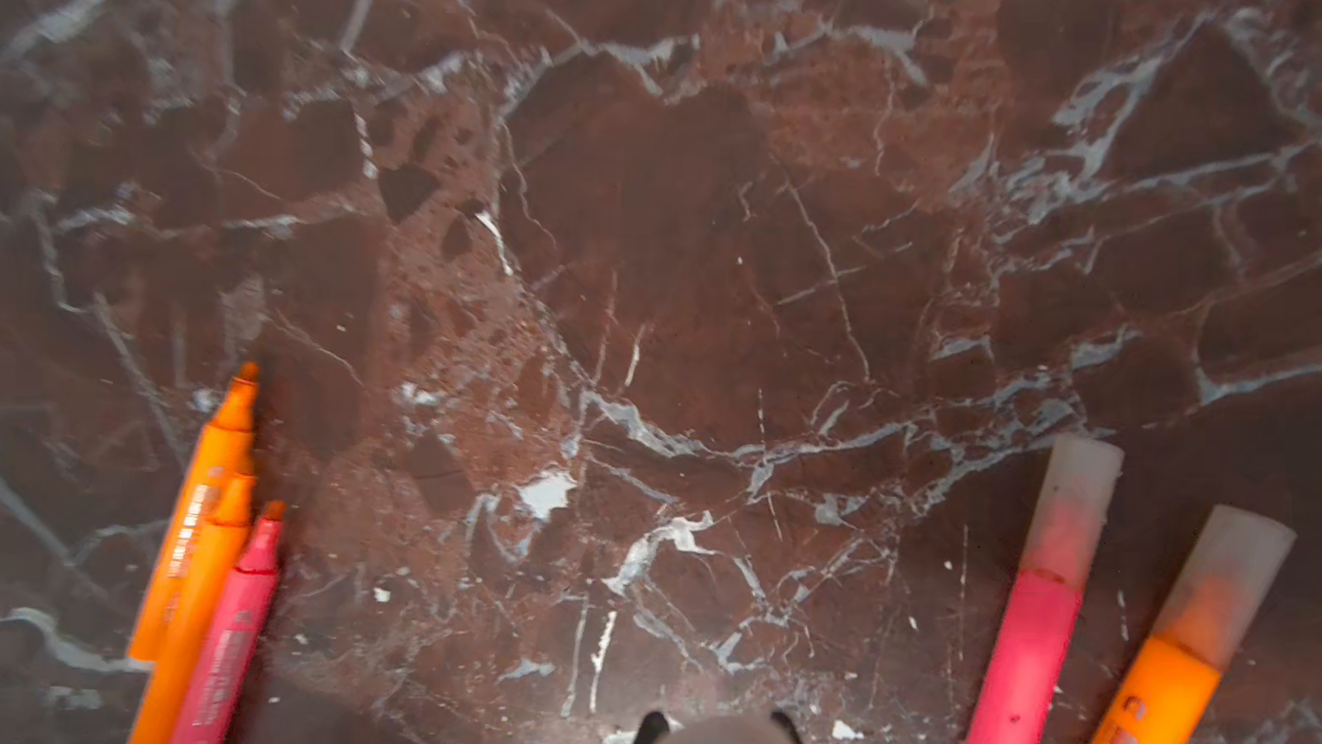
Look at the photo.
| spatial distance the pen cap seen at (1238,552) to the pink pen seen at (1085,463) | 1.5 inches. |
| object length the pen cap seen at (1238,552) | 1.4 inches. |
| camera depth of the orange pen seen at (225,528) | 8.6 inches. |
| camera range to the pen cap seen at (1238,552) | 5.3 inches. |
